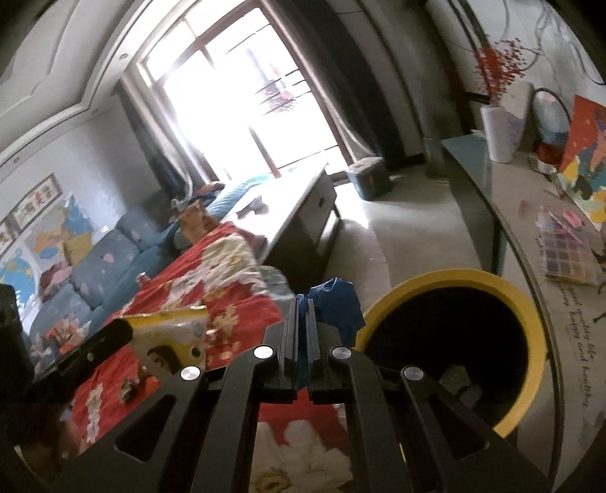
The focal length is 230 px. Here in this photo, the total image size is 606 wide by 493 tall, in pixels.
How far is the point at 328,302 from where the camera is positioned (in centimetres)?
12.4

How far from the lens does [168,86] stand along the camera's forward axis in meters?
1.95

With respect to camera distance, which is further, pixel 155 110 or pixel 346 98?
pixel 155 110

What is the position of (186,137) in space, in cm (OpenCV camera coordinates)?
(-137.2, -133.1, 231.3)

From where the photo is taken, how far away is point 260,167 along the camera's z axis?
248.7cm

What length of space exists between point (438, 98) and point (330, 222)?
3.669ft

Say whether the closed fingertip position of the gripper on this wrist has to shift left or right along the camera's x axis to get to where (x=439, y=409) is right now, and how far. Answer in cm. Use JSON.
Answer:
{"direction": "right", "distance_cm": 4.2}

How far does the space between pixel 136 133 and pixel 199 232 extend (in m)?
2.27

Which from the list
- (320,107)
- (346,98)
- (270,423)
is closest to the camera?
(270,423)

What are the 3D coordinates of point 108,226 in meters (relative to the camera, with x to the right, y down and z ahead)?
(-2.508, -0.292, 2.232)

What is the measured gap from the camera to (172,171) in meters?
2.27

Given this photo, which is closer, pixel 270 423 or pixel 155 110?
pixel 270 423

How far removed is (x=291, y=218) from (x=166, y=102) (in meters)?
2.48

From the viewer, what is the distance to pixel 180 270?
25.88 inches

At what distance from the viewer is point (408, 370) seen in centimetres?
6.6

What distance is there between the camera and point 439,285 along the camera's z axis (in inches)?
11.62

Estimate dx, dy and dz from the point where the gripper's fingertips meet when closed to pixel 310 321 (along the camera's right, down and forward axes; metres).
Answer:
(0.003, -0.004, -0.029)

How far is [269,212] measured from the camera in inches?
45.32

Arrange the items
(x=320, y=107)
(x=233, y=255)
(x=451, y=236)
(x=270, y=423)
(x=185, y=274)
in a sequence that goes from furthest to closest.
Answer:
(x=320, y=107)
(x=451, y=236)
(x=185, y=274)
(x=233, y=255)
(x=270, y=423)

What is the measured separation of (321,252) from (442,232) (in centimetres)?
66.0

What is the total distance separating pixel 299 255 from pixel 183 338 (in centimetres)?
88.9

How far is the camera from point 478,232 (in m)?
0.66

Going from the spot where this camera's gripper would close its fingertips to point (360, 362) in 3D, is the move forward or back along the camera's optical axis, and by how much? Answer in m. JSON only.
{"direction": "back", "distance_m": 0.058}

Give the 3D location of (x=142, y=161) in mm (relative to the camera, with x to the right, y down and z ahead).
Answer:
(-2320, -1283, 2647)

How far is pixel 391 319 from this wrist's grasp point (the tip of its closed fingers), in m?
0.23

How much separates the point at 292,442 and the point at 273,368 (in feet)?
0.51

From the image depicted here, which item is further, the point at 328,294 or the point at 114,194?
the point at 114,194
